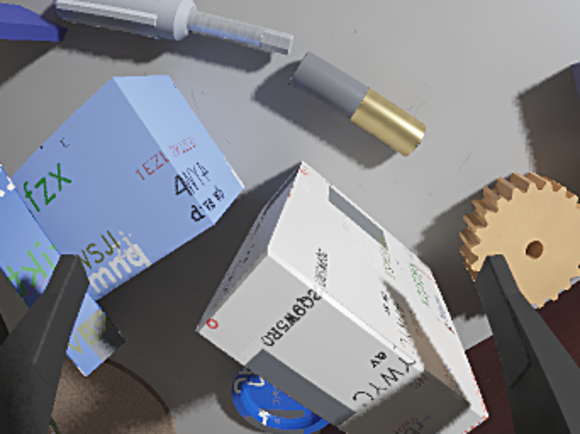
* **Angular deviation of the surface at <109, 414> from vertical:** 90 degrees
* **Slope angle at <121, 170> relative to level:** 0 degrees
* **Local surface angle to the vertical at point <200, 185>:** 0 degrees
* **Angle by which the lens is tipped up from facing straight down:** 19 degrees
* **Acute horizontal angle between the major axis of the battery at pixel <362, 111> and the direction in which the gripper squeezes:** 31 degrees
